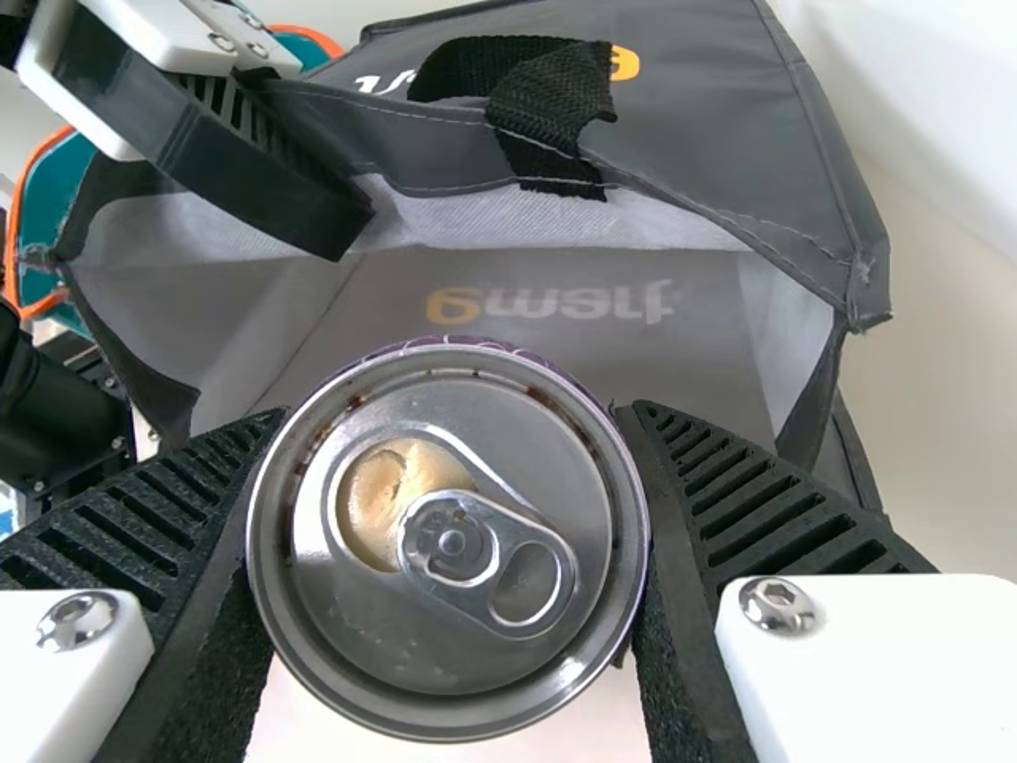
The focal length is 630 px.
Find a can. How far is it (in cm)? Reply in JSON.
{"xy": [450, 525], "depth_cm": 8.4}
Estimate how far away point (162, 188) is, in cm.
21.8
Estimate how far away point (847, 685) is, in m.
0.056
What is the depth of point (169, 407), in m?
0.224
